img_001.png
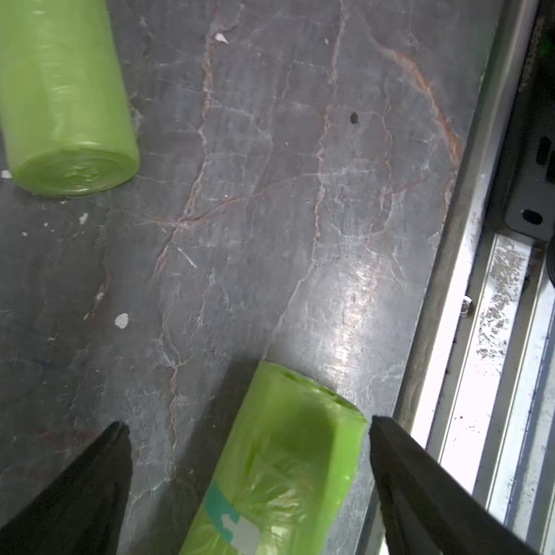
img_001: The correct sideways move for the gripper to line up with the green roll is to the left.
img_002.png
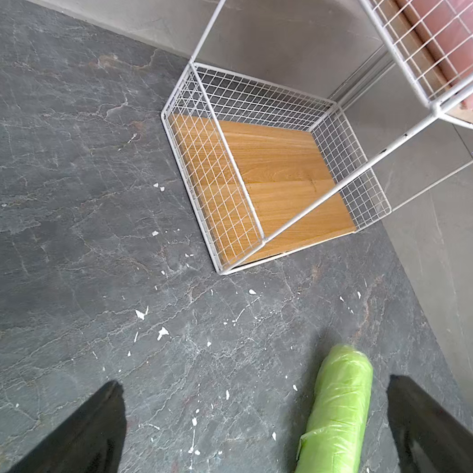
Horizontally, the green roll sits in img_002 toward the right.
